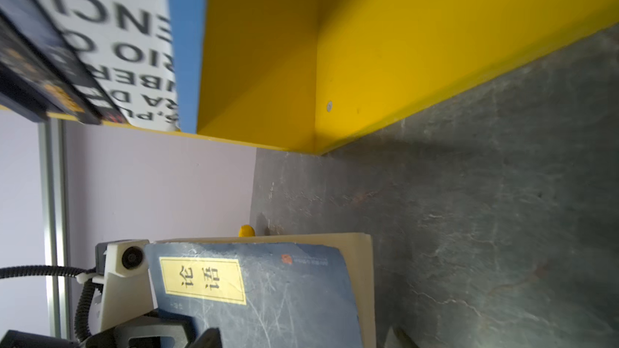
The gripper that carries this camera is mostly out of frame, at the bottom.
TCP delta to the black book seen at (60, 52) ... 0.107 m left / 0.092 m up / 0.067 m forward
